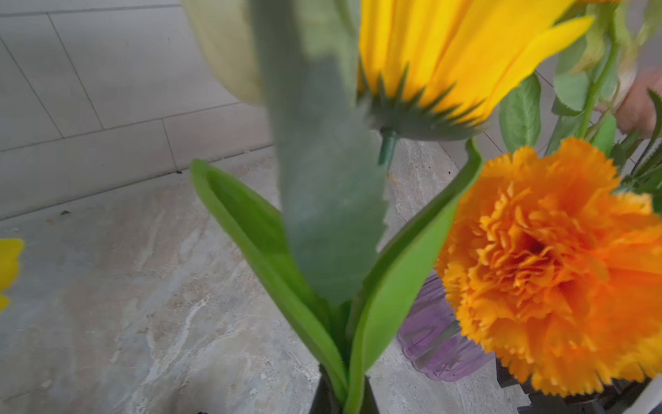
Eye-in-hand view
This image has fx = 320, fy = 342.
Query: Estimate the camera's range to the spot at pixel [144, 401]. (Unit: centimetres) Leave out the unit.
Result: 31.3
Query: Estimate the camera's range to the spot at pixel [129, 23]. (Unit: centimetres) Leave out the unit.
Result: 30.6
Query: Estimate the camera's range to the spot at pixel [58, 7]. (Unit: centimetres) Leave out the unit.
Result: 27.5
